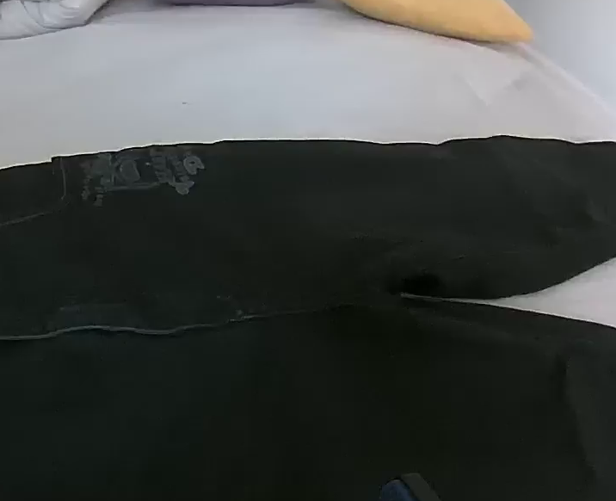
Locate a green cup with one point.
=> not in view
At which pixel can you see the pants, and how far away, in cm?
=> (261, 389), 29.9 cm
